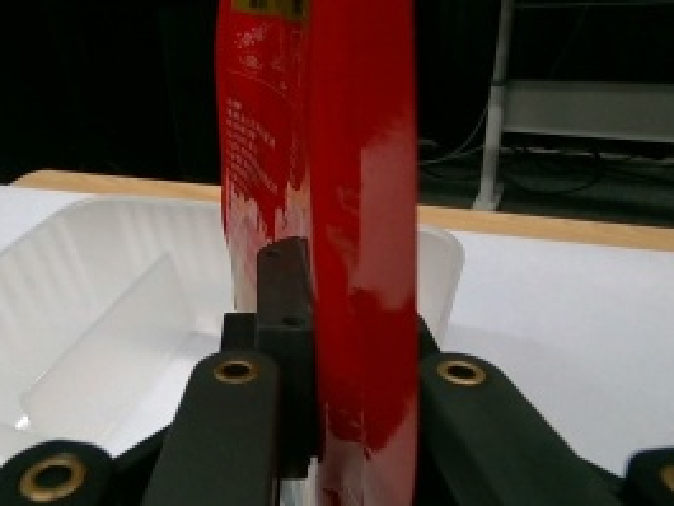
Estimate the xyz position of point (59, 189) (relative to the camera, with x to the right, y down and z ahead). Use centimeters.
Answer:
(-30.4, -7.0, 57.4)

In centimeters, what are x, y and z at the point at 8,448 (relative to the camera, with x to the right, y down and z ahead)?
(-15.8, 9.5, 24.6)

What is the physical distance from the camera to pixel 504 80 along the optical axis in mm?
1551

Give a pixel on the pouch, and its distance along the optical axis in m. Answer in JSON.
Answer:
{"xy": [342, 189], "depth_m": 0.059}

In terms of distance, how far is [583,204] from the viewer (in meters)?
1.852

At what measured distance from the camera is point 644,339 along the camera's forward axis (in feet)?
1.081

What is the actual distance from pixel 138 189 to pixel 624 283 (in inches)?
17.34

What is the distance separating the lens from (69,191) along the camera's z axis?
55.6cm

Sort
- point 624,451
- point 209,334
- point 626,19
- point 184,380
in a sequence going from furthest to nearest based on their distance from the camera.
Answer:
point 626,19 → point 209,334 → point 184,380 → point 624,451

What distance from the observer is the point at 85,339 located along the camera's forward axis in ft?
0.850

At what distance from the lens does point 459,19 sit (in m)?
1.609

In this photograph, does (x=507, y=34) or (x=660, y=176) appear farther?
(x=660, y=176)

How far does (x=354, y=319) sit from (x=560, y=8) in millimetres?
1668

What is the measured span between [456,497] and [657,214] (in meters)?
1.957

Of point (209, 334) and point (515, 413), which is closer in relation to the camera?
point (515, 413)

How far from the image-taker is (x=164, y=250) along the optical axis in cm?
32.9

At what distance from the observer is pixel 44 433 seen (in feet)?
0.777

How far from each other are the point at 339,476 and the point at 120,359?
24.4 cm
